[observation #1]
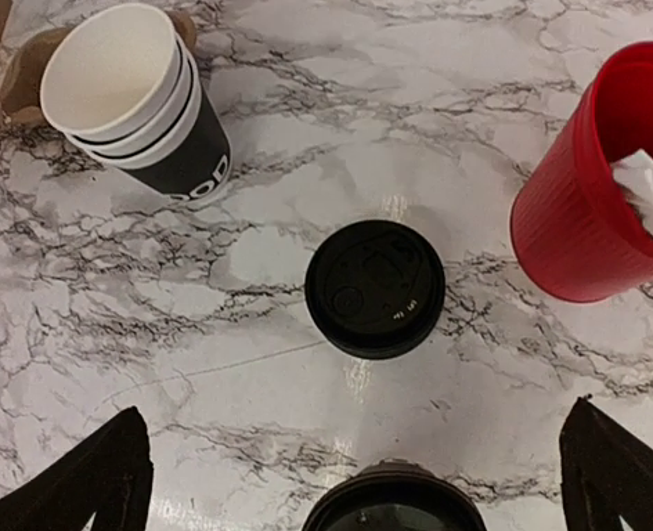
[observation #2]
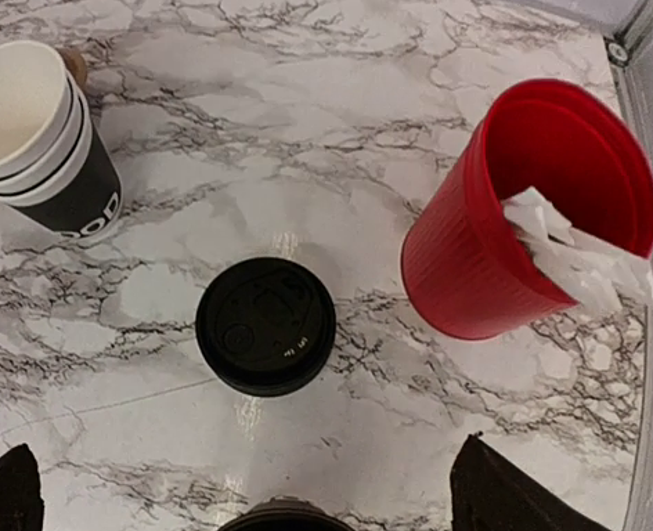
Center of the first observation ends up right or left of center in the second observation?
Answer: Left
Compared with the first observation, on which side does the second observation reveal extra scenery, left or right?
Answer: Right
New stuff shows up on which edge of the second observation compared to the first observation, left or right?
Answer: Right
